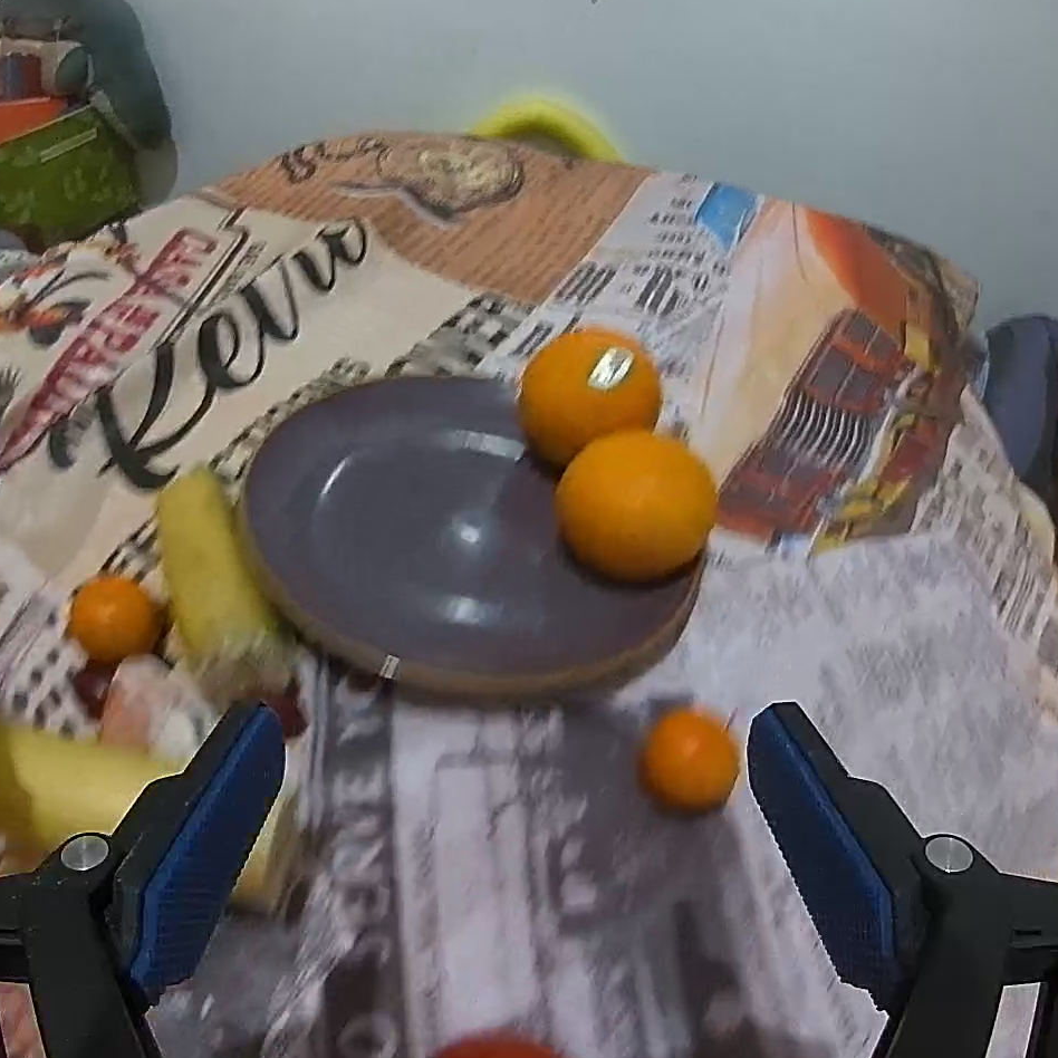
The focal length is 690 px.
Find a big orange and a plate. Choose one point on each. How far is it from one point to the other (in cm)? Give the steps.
Big orange: pixel (590, 383), depth ≈ 29.7 cm
Plate: pixel (398, 515), depth ≈ 29.9 cm
Gap in the image plane ≈ 10.2 cm
Depth gap = 29.9 - 29.7 = 0.2 cm
Straight-line distance = sqrt(gap in the image plane^2 + depth gap^2) = sqrt(10.2^2 + 0.2^2) = 10.2 cm
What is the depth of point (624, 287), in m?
0.459
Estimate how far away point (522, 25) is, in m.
1.040
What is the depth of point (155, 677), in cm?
22.0
